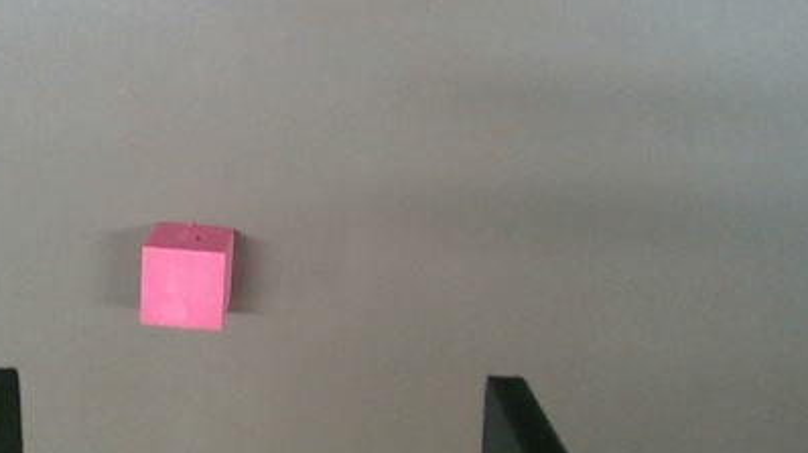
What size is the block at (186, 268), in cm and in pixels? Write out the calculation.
True size: about 7.8 cm
Opposite edges: (182, 328), (190, 225)
Size in pixels = sqrt((190 - 182)^2 + (328 - 225)^2) = 103 px
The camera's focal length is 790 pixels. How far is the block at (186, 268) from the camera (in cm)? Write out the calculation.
Depth = focal length * true size / size in pixels = 790 * 7.8 / 103 = 59.8 cm
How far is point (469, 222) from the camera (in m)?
0.615
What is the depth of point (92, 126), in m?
0.607
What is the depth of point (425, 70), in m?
0.597
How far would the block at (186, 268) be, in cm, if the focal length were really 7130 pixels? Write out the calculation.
Depth = focal length * true size / size in pixels = 7130 * 7.8 / 103 = 539.9 cm
